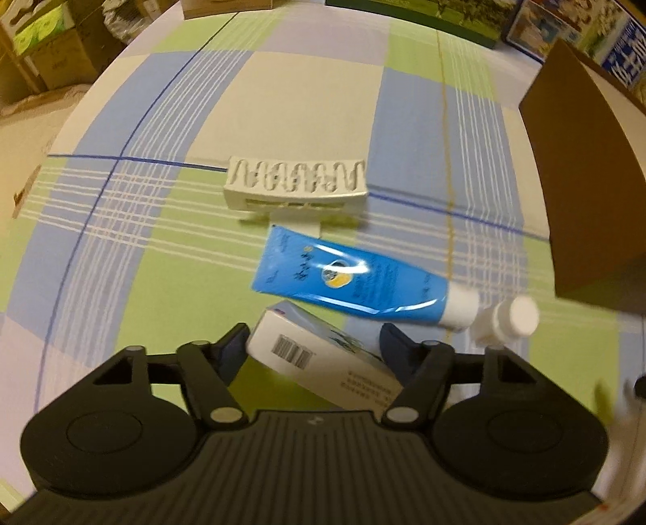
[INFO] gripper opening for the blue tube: 41 mm.
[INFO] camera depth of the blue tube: 187 mm.
